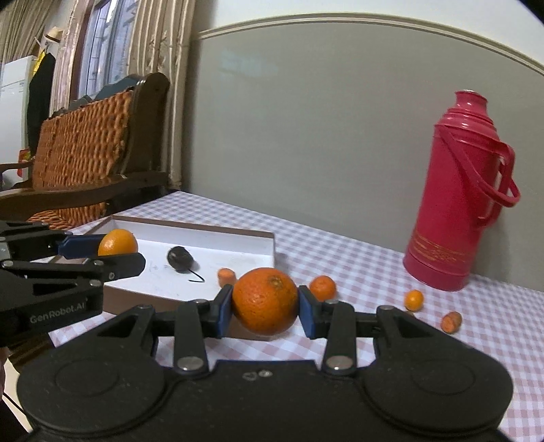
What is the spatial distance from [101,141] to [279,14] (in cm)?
70.9

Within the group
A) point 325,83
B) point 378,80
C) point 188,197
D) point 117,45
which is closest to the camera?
point 378,80

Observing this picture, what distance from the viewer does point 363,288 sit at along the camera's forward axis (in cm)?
38.6

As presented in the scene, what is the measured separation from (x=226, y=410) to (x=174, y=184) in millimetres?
842

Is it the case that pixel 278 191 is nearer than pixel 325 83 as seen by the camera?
No

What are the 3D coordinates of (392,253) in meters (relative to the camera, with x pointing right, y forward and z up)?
(0.282, 0.515, -0.052)

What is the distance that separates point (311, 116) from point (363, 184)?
21.0 centimetres

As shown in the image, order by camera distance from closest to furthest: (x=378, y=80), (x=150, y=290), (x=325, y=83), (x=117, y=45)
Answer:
(x=150, y=290), (x=378, y=80), (x=325, y=83), (x=117, y=45)

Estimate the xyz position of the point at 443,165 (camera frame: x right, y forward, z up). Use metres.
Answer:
(0.308, 0.349, 0.111)

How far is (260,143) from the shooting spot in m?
0.66

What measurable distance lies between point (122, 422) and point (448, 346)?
8.4 cm

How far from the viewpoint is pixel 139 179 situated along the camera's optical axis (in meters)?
0.67

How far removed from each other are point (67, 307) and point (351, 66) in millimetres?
649

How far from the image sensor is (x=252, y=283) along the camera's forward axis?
0.413 ft

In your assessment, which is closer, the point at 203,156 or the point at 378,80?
the point at 378,80

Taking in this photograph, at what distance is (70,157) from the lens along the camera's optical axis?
2.867 ft

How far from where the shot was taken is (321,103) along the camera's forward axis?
54.9 centimetres

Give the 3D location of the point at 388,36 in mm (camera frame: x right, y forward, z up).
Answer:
(286, 409, 453)

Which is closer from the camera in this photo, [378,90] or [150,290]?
[150,290]

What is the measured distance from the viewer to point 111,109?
692 millimetres

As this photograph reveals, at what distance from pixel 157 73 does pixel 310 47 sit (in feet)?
1.55

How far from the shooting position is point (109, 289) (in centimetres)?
25.1

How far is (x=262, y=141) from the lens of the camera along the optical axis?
0.66 meters
